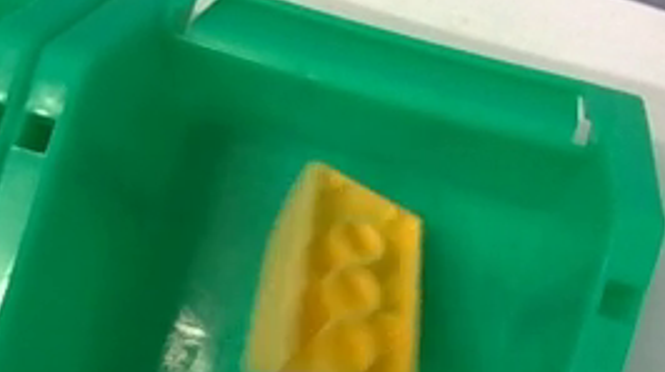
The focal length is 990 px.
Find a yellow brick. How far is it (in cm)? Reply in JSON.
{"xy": [333, 343], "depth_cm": 22.0}
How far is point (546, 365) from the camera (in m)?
0.20
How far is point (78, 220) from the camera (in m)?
0.20
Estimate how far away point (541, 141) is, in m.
0.21
